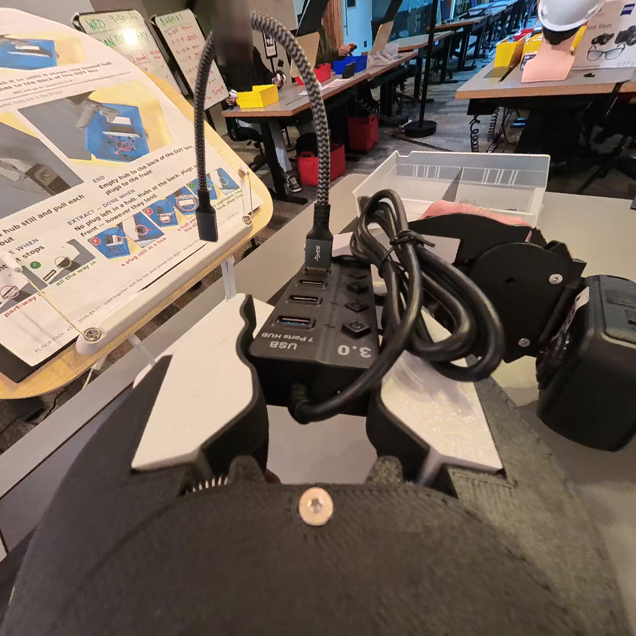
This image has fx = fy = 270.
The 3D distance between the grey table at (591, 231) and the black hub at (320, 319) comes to 62.4 cm.
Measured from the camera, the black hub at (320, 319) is 10.8 cm away.
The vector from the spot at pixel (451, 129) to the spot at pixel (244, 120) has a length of 252.5 cm.
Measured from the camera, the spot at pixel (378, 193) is 14.1 cm away.
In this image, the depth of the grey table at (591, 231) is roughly 47.8 cm.
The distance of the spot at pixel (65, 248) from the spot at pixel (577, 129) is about 287.0 cm.
